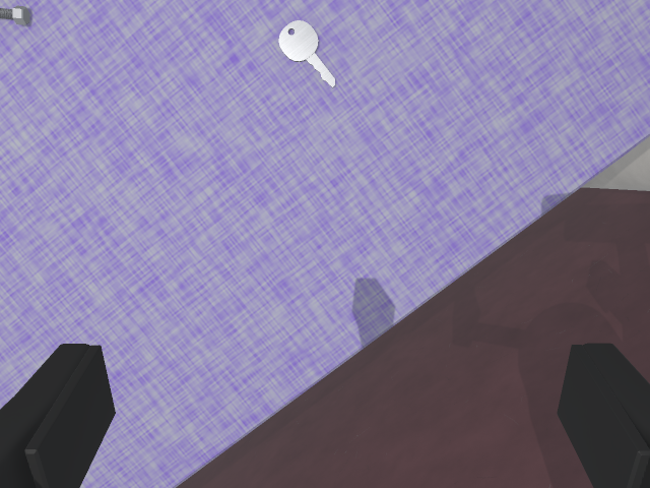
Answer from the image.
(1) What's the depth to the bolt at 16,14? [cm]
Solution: 34.1
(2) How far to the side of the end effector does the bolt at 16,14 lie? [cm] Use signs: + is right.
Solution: -18.7
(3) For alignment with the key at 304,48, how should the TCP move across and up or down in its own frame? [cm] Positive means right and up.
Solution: [-1.8, 3.8]
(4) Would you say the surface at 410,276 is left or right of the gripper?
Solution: right
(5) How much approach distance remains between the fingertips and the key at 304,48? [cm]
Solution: 26.0
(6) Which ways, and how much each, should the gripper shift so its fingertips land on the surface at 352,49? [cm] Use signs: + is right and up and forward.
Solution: [1.1, 3.7, 26.3]
